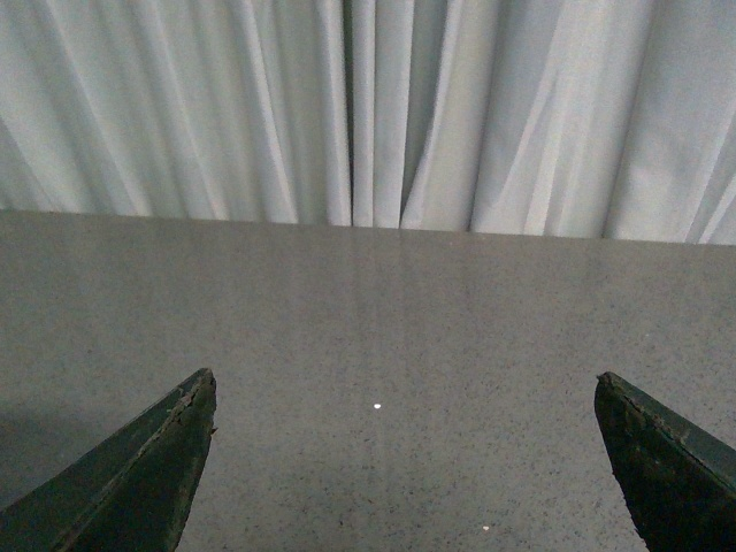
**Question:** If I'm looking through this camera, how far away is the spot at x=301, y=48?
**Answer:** 23.2 in

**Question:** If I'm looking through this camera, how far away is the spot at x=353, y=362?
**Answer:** 17.4 in

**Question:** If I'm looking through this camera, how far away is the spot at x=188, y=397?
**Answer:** 3.4 in

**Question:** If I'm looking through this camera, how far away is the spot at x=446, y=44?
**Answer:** 20.7 in

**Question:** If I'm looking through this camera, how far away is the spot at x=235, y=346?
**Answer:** 18.4 in

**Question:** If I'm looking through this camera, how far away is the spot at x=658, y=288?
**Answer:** 21.1 in

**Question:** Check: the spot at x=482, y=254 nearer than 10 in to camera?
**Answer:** No

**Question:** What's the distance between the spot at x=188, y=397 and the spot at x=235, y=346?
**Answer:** 15.6 in

